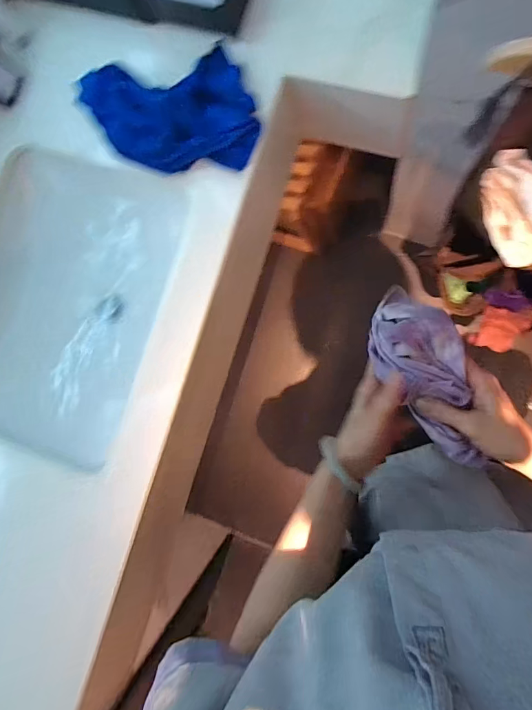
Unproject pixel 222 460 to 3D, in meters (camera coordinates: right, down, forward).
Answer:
(-0.126, 0.323, 1.370)

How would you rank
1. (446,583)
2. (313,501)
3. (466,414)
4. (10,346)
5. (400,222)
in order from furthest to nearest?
(400,222) → (10,346) → (313,501) → (466,414) → (446,583)

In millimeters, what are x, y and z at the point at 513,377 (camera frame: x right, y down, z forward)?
(796, 62, 1176)

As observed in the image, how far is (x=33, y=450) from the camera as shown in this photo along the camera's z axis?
1.096m

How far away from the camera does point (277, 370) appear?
143.8 centimetres

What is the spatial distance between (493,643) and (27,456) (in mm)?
1124

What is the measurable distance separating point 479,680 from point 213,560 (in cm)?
121.1

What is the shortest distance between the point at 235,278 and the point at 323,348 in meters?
0.848

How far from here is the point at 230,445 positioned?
1.387 metres

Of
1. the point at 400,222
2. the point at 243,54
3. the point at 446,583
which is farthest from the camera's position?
the point at 400,222

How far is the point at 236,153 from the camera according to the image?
0.575 m

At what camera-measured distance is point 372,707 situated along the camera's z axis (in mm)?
216

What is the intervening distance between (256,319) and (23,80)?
2.955ft

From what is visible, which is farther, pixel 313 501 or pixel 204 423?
pixel 204 423

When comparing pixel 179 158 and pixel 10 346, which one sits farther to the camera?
pixel 10 346

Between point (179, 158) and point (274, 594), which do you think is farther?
point (179, 158)

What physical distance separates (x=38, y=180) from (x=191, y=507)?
97.9cm

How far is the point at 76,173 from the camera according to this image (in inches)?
31.34

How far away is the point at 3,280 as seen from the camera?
802 mm

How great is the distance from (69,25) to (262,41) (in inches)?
14.30

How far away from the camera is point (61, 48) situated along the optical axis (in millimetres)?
666

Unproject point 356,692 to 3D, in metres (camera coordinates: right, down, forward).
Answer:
(0.051, 0.172, 0.229)

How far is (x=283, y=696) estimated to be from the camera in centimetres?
27.3
